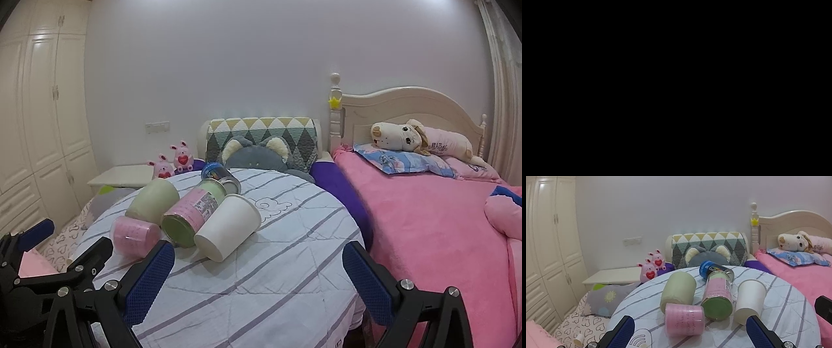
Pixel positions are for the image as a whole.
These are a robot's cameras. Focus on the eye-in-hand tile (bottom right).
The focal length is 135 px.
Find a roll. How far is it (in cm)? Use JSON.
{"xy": [684, 319], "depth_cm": 21.7}
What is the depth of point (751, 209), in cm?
109.6
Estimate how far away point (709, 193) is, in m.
1.088
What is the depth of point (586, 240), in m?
1.399
